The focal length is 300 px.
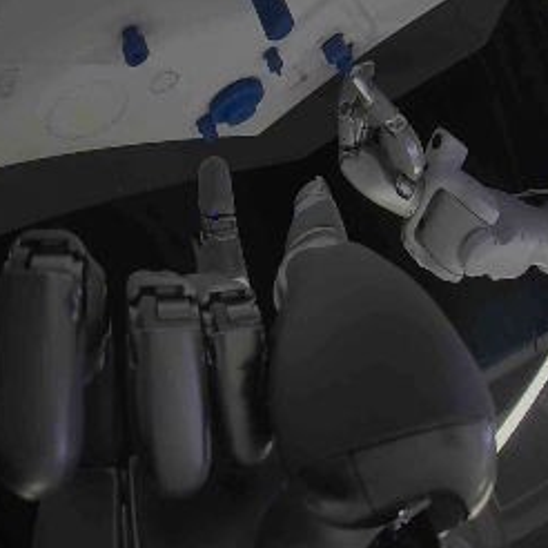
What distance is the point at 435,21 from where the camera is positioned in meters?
0.32

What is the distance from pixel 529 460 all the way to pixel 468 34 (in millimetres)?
2436

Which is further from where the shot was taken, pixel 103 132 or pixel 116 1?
pixel 103 132

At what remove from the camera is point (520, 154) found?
1.06m

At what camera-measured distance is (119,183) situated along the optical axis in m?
0.35

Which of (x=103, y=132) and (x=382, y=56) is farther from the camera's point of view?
(x=382, y=56)

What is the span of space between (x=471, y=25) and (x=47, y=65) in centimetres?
58.6

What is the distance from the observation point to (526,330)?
1.15m

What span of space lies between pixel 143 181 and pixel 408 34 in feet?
1.33

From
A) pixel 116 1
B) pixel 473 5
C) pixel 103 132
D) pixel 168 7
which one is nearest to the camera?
pixel 116 1

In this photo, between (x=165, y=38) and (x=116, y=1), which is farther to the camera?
(x=165, y=38)

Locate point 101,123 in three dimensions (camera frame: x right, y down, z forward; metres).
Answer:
(-0.142, -0.096, 0.208)

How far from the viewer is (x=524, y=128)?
1025 mm

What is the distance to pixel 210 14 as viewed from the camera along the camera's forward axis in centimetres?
14.9

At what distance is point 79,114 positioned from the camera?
0.18 metres

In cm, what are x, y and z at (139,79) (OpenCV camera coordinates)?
(-10.0, -11.2, 18.7)

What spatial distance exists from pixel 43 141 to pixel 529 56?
169.8cm

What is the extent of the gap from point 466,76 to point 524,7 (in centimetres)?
43.0

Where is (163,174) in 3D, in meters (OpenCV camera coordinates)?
(-0.161, -0.114, 0.409)

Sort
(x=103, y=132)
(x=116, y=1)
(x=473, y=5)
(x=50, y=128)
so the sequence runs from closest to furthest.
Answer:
(x=116, y=1) < (x=50, y=128) < (x=103, y=132) < (x=473, y=5)

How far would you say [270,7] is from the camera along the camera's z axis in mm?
125

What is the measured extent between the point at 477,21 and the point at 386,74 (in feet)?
0.62

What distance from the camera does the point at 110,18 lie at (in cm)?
11.1
